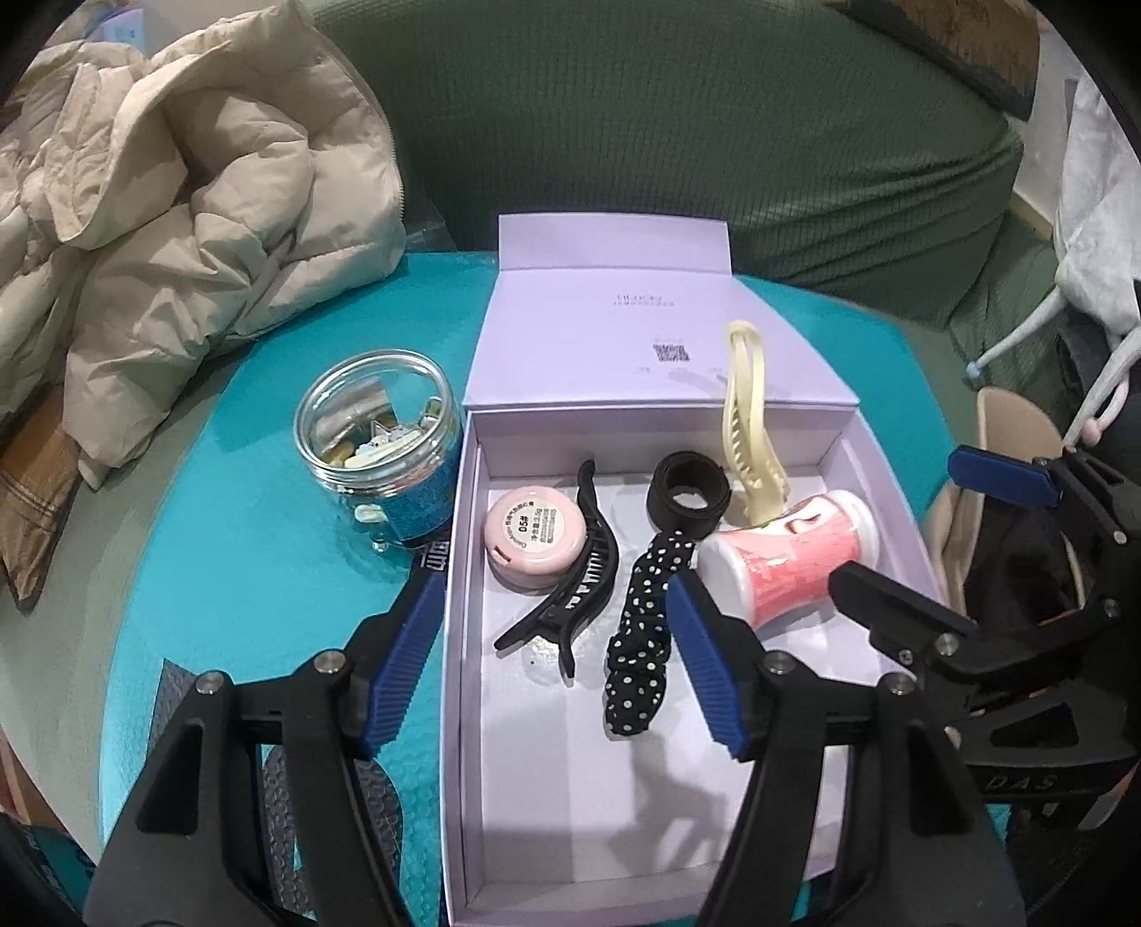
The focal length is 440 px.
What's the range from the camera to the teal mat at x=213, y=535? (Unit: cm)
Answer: ~21.0 centimetres
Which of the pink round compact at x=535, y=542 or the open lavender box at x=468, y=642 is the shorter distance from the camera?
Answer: The open lavender box
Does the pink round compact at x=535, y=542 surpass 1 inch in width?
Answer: Yep
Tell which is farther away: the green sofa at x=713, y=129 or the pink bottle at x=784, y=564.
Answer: The green sofa
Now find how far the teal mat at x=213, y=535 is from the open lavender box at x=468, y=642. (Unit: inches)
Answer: ~7.5 inches
